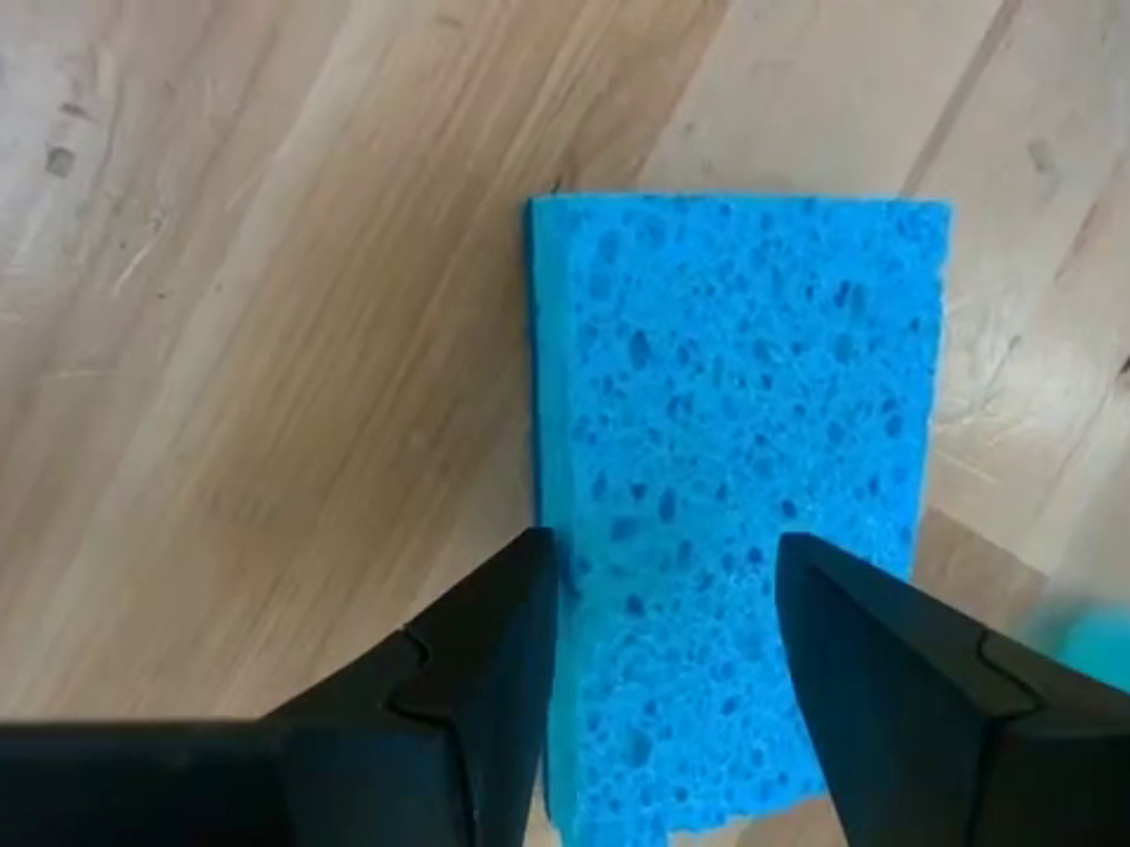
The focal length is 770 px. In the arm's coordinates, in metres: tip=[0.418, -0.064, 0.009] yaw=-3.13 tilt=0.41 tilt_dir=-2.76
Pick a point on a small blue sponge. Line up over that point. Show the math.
Small blue sponge: pixel (745, 375)
Where the gripper would land: (678, 563)
Offset right in the image ~ 0.008 m
Offset up in the image ~ 0.027 m
Image right, in the arm's axes = (cos(yaw), sin(yaw)) = (cos(-3.13), sin(-3.13)) = (-1.000, -0.012)
Image up, in the arm's axes = (-sin(yaw), cos(yaw)) = (0.012, -1.000)
Move = offset right * image right + offset up * image up = 0.008 * (-1.000, -0.012) + 0.027 * (0.012, -1.000) = (-0.008, -0.027) m
New position = tip + move = (0.418, -0.064) + (-0.008, -0.027) = (0.410, -0.091) m
Length of the move = sqrt((-0.008)**2 + (-0.027)**2) = 0.028 m
Lined up to begin with (within 0.02 m)? 0.028 >= 0.02, so no
